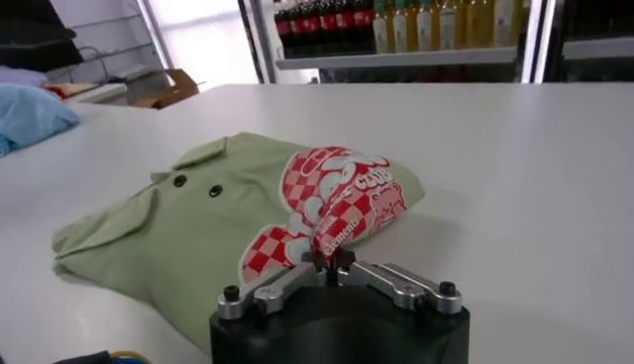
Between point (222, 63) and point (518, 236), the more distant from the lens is point (222, 63).
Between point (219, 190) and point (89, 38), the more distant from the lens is point (89, 38).
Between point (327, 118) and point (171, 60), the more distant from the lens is point (171, 60).
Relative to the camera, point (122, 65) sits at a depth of 2.86 m.
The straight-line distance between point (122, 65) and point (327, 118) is 3.08 m.
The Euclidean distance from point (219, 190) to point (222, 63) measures 2.51 m.
